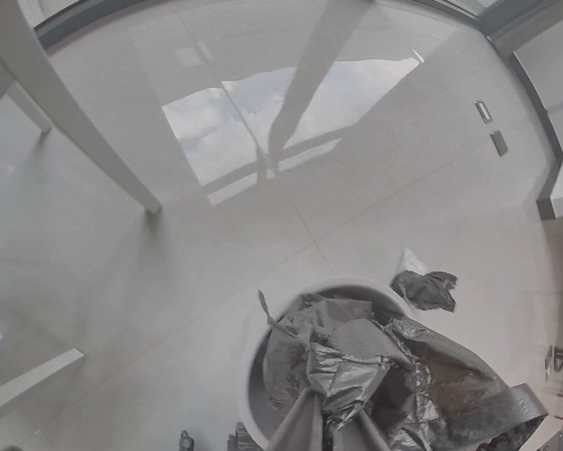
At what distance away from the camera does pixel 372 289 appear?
0.221 meters

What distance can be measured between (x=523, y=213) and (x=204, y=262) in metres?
1.368

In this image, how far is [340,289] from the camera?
207 millimetres

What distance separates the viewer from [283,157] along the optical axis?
1.638ft

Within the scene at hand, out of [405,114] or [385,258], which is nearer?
[385,258]

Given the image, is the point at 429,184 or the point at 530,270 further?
the point at 530,270

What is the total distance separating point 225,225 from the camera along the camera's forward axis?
443 millimetres

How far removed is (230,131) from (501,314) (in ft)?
3.632

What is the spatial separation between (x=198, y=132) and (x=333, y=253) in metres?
0.385

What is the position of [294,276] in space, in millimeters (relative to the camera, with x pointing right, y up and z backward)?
(24, -102, -452)

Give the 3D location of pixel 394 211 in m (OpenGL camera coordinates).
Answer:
(0.284, 0.042, -0.541)

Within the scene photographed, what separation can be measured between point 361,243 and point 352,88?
443 millimetres

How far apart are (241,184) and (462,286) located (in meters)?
0.697

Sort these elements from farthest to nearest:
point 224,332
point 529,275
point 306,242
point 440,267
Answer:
point 529,275
point 440,267
point 306,242
point 224,332

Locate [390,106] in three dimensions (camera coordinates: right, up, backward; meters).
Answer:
(0.311, 0.373, -0.615)

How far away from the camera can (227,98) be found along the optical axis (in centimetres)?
49.8

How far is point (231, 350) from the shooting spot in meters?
0.394

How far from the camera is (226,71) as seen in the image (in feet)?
1.680

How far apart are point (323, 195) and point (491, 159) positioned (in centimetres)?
86.8

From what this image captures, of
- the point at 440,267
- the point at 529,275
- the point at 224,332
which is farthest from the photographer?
the point at 529,275

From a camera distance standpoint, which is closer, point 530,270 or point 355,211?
point 355,211

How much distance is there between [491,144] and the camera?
0.759 metres

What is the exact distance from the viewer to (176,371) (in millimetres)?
362
